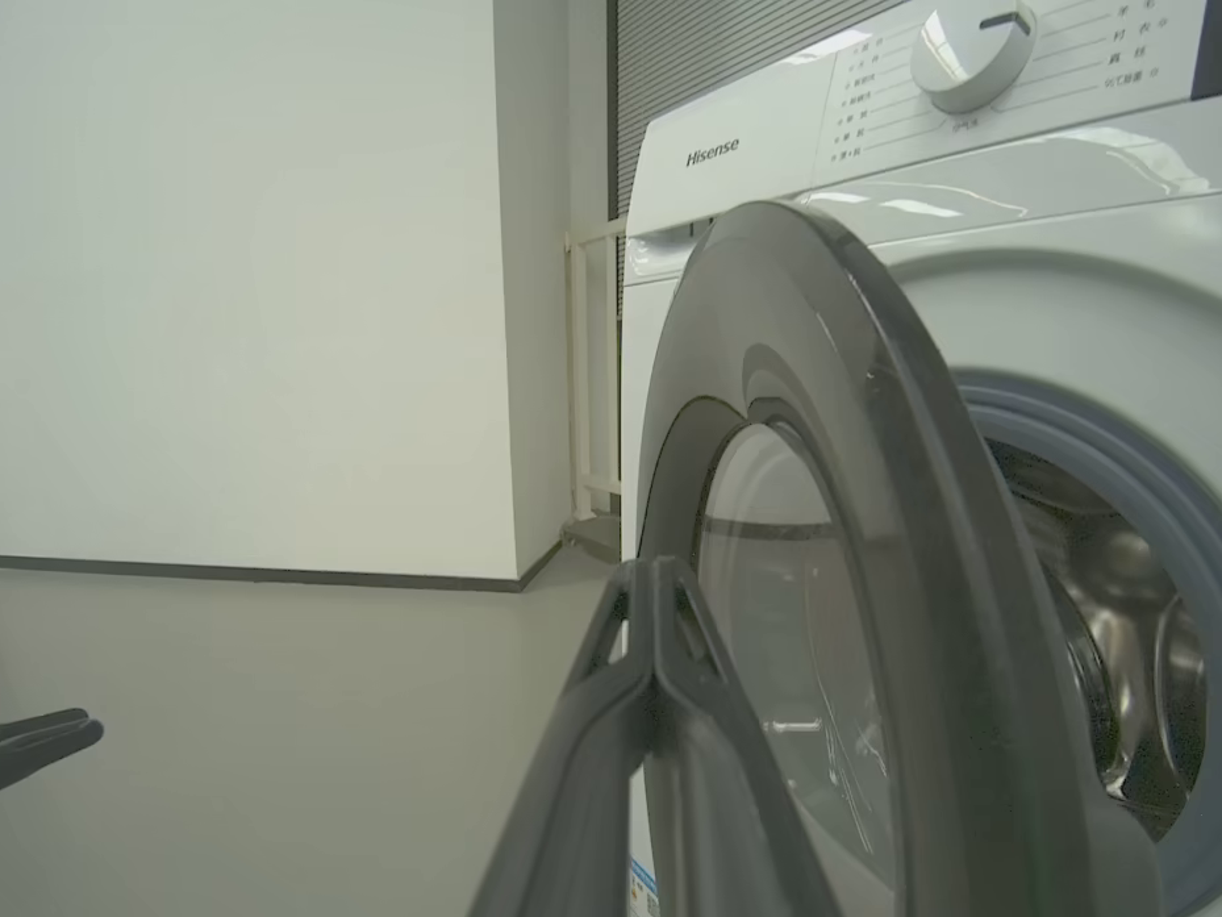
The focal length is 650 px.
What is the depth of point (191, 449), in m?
1.619
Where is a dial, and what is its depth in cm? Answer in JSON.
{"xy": [976, 53], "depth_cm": 29.3}
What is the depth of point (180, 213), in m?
1.515
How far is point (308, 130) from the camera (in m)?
1.470
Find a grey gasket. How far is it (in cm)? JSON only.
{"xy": [1217, 526], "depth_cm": 25.7}
